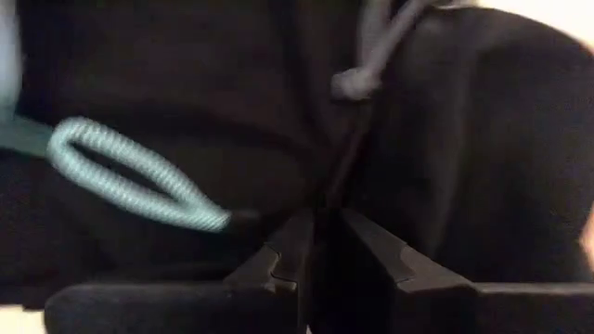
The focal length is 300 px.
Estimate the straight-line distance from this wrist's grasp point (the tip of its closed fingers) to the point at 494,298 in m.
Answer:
0.07

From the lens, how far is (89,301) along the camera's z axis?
0.03 metres

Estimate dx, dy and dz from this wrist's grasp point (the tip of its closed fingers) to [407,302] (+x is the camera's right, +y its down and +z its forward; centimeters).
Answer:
(1.0, 0.6, -5.4)

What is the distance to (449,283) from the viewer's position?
57 millimetres

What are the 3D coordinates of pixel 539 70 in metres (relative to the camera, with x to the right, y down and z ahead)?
(0.101, -0.042, 0.125)

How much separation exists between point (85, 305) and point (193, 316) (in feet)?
0.04

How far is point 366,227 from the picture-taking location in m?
0.09

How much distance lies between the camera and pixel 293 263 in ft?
0.21

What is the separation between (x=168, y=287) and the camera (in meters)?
0.03

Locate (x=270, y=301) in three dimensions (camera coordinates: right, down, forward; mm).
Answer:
(-3, 15, 34)

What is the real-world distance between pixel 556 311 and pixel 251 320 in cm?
3.6

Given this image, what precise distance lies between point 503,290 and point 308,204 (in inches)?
3.47

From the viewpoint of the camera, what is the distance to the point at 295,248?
7.3 centimetres

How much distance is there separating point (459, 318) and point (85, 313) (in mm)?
48

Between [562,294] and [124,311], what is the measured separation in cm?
5.1

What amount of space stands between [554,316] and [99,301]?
5.3 centimetres

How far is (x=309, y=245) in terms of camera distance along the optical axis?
0.08 metres

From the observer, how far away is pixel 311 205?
0.393ft

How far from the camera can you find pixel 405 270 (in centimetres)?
6.3

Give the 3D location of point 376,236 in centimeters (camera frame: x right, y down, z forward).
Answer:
(2.1, 1.8, 8.1)
